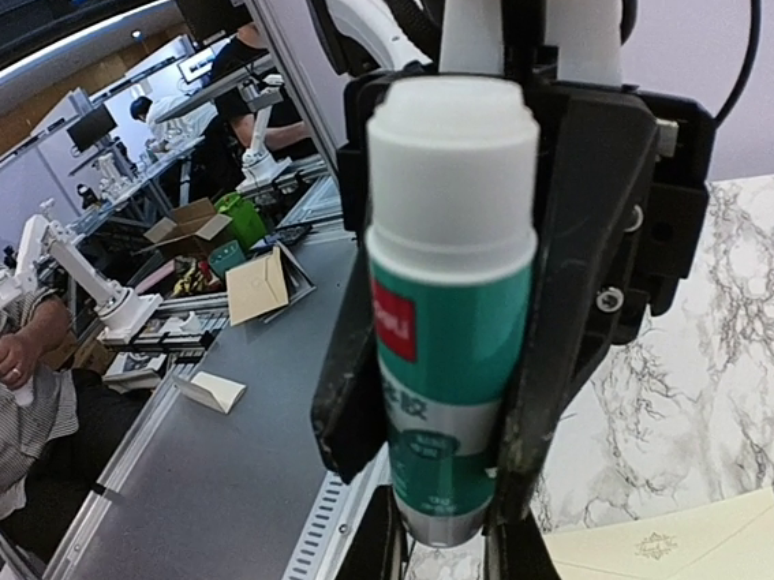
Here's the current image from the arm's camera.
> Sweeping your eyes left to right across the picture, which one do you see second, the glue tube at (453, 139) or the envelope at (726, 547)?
the envelope
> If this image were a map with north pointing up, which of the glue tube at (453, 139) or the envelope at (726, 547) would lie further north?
the glue tube
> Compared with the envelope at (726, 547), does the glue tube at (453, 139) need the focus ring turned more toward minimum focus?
yes
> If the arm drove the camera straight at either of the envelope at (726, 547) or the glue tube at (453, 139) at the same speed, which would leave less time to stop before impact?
the glue tube
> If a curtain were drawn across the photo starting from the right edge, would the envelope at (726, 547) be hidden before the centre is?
yes
